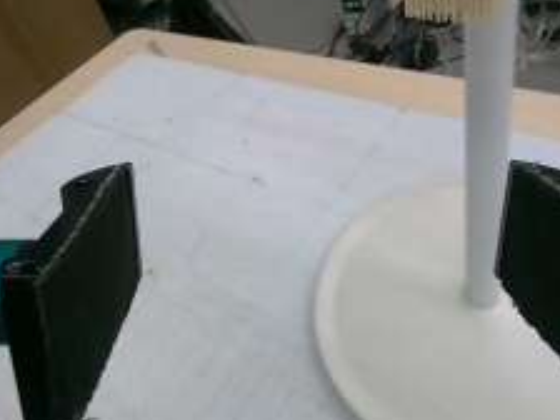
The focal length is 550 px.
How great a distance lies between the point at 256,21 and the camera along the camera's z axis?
204.3 centimetres

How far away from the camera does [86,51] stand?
2125mm

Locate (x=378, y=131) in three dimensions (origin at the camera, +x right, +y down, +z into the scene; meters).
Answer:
(0.085, -0.069, 0.473)

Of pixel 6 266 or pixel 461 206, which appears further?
pixel 461 206

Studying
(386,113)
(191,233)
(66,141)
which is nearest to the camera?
(191,233)

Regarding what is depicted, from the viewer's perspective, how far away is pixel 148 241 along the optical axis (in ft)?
1.485

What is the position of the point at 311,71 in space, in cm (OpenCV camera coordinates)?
(3.4, -15.2, 58.7)

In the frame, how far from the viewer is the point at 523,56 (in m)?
1.488

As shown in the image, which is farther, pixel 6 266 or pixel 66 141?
pixel 66 141

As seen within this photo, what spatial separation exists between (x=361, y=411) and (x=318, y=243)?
5.25 inches

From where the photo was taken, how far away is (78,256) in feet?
0.251

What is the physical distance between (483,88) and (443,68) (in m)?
1.426

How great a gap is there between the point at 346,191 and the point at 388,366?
158mm

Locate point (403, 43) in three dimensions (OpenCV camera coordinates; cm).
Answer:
(37.1, -50.1, 161.7)

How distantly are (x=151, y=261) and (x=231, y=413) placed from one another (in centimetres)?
15.1

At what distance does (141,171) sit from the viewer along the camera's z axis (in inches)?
20.54

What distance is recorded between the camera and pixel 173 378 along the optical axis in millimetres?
360

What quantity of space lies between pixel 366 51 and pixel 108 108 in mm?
1210

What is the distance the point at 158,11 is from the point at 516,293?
224.7 centimetres

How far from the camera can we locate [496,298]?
0.323 metres

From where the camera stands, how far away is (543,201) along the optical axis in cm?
9.2

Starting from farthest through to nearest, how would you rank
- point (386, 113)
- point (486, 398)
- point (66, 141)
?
point (66, 141), point (386, 113), point (486, 398)

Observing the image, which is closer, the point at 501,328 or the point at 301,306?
the point at 501,328
